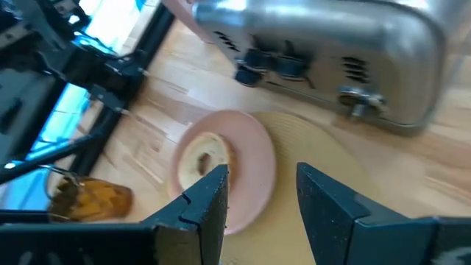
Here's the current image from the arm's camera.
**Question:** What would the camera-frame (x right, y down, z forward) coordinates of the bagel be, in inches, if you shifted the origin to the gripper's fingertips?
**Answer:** (-2.5, 0.5, 11.2)

